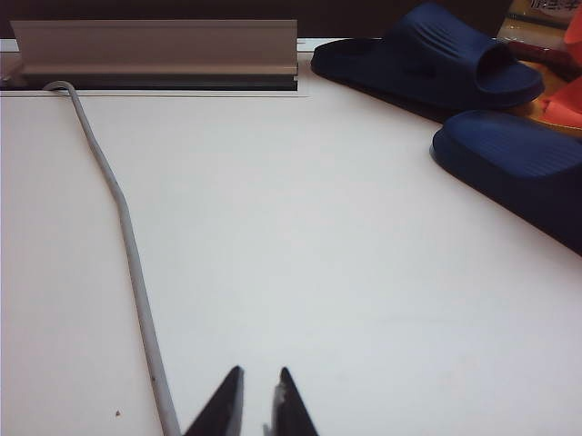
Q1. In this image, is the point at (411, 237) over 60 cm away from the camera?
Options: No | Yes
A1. No

